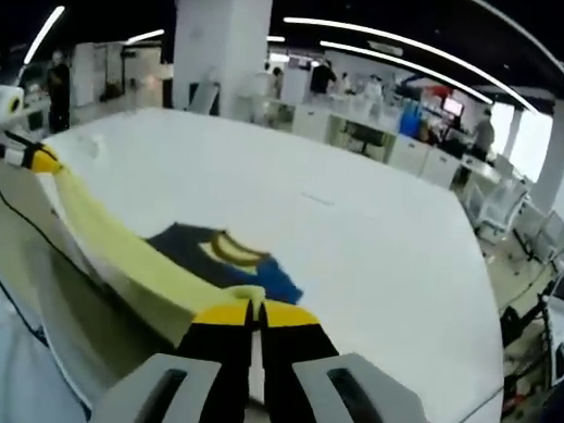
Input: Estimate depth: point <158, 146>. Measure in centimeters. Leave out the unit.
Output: 91.6
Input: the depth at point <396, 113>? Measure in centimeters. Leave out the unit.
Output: 215.1
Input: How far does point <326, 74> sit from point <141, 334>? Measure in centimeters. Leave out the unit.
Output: 480.5
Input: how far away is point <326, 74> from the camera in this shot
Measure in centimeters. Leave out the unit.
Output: 394.1
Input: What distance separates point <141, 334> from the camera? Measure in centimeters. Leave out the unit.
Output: 28.1
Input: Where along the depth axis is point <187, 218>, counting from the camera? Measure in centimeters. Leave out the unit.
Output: 54.6
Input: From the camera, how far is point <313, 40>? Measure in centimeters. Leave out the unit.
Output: 524.7
